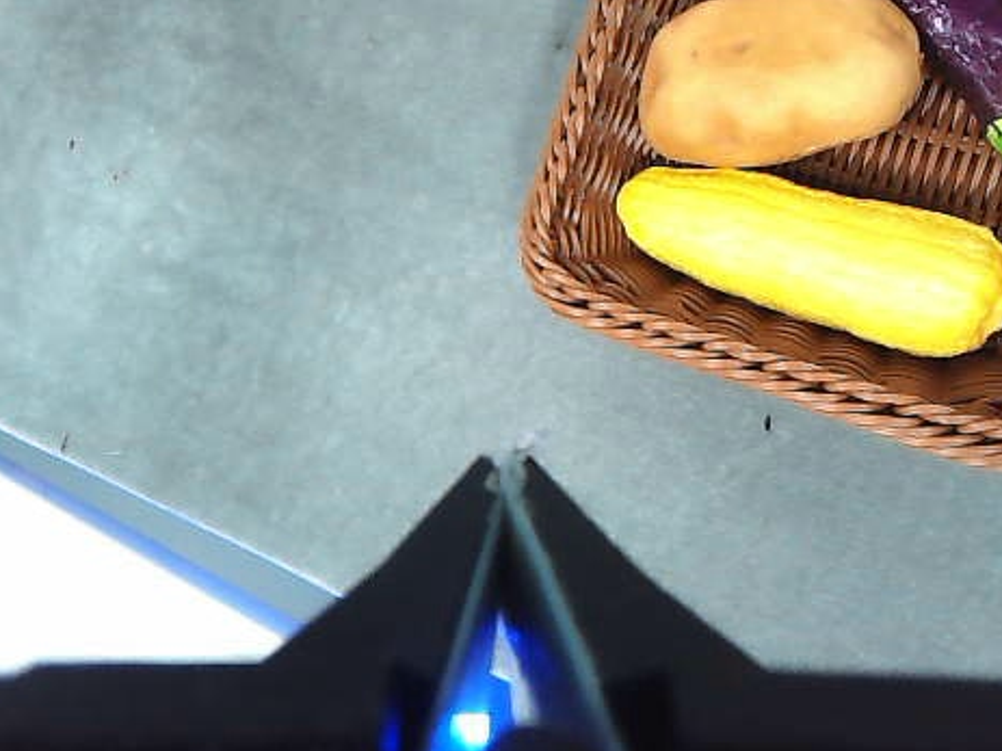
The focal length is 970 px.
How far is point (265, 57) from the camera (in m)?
0.478
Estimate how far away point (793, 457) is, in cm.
36.0
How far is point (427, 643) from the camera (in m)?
0.081
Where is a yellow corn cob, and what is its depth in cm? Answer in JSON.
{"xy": [912, 280], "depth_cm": 30.5}
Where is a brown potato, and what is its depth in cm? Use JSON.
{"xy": [771, 74], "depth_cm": 31.1}
